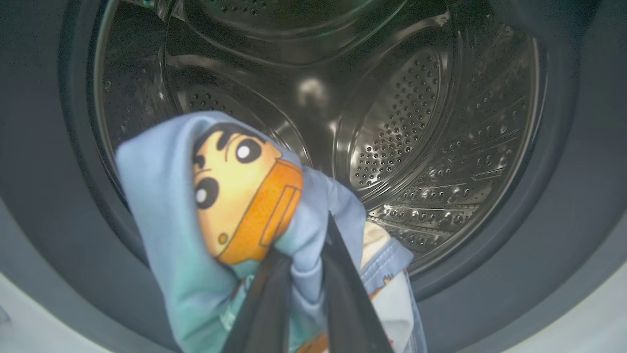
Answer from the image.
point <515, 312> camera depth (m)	0.15
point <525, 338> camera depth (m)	0.14
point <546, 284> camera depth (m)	0.14
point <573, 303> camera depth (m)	0.12
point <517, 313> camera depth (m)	0.15
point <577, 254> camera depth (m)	0.12
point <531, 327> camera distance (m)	0.14
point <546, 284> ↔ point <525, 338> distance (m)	0.04
